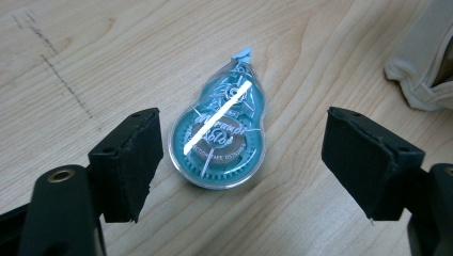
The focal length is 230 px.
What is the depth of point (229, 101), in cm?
12.8
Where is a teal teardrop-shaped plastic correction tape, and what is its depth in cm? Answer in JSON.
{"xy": [216, 141], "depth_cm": 11.6}
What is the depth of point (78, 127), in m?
0.13
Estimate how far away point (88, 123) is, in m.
0.13
